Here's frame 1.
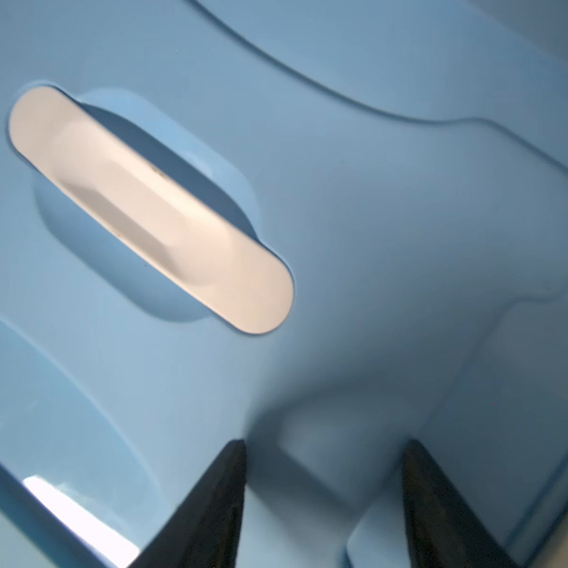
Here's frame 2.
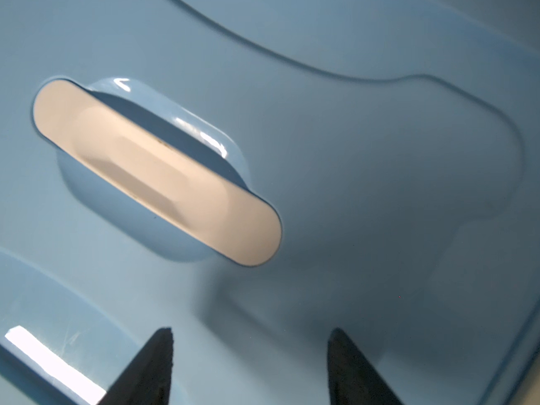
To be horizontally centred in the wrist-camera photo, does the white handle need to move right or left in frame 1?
right
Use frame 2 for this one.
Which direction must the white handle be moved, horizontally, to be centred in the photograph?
right
